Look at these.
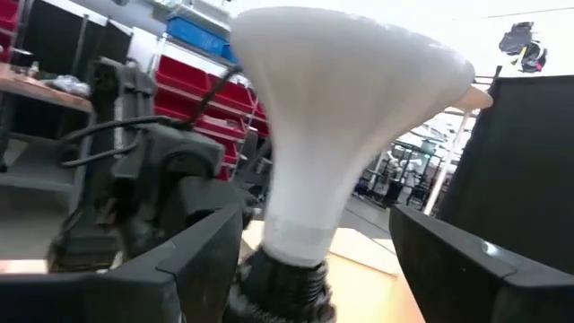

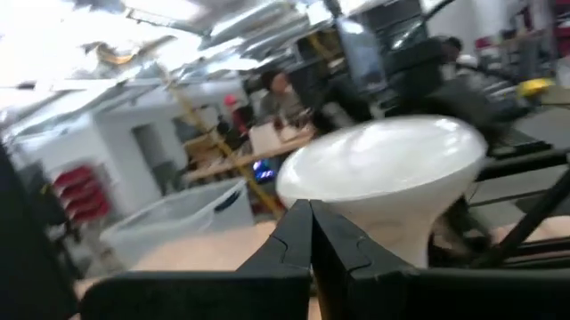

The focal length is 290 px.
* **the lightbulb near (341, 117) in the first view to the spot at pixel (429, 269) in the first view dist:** 58 mm
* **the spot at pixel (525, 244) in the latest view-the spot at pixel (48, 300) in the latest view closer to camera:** the spot at pixel (525, 244) in the latest view
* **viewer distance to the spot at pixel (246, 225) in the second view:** 990 mm
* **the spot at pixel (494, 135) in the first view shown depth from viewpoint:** 1157 mm
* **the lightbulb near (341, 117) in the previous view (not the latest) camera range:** 108 mm
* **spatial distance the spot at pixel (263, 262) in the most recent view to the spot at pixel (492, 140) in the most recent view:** 223 mm
